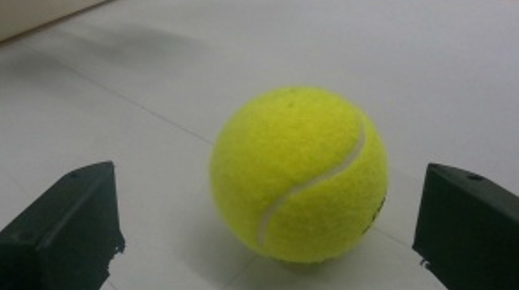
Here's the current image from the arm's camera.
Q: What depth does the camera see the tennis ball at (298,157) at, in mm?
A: 121 millimetres.
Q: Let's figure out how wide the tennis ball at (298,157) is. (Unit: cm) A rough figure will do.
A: 6 centimetres.
